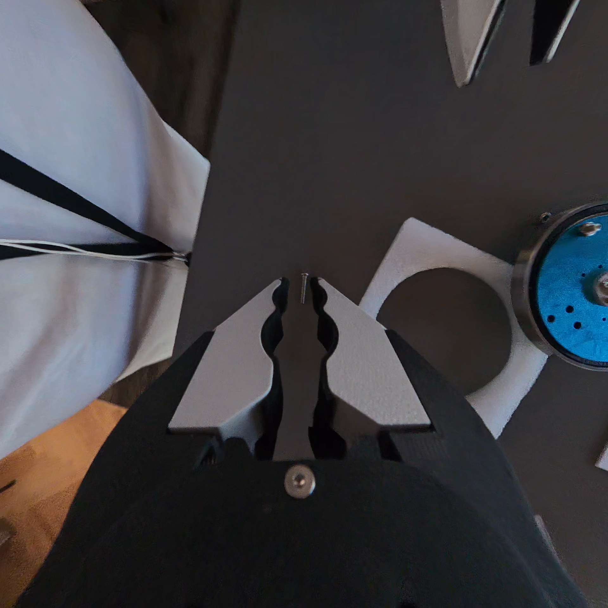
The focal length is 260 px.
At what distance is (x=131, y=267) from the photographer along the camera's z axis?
18.9 centimetres

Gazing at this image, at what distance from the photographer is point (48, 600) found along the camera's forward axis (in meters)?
0.040

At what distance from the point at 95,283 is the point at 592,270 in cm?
29.9

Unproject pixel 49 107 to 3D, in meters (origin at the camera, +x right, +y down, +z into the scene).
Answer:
(-0.144, -0.112, 0.145)

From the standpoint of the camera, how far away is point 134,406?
0.069m

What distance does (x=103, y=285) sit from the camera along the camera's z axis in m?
0.175

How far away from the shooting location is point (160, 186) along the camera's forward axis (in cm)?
20.7

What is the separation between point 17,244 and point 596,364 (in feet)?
1.042

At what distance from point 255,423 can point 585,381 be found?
0.748ft

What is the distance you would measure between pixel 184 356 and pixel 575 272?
0.199 m

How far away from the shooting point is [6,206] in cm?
12.8

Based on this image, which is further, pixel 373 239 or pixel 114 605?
pixel 373 239

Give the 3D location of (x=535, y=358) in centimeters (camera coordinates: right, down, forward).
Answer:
(14.6, 3.4, 16.1)

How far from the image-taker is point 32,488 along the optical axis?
5.233ft

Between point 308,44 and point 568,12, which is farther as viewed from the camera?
point 308,44

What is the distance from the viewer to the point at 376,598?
37 millimetres

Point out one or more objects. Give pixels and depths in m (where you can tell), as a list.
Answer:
- small metal screw (304, 288)
- disc (572, 296): 0.141 m

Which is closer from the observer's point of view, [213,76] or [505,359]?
[505,359]
